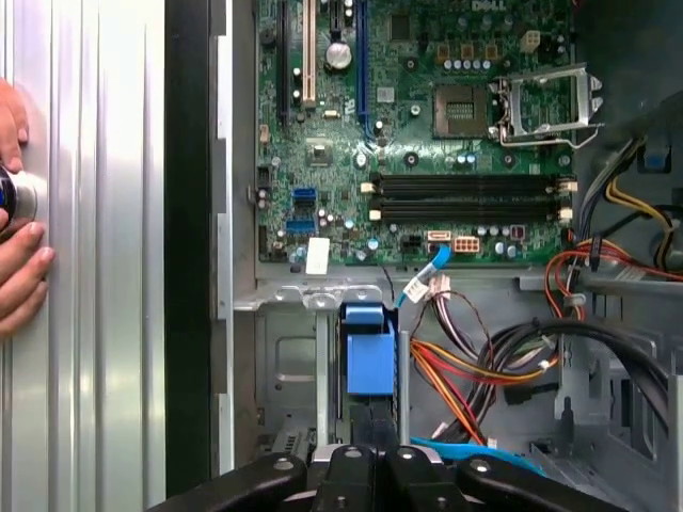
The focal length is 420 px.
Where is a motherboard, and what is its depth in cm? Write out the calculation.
Position in the image: (416, 122)
Endpoints: (257, 132), (571, 132)
Span in pixels = 571 − 257 = 314 px
Actual span ≈ 23.6 cm
Distance = focal length × actual span / span in pixels = 420 × 23.6 / 314 = 31.6 cm
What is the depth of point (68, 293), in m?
0.35
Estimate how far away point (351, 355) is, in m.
0.19
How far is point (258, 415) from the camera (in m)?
0.34
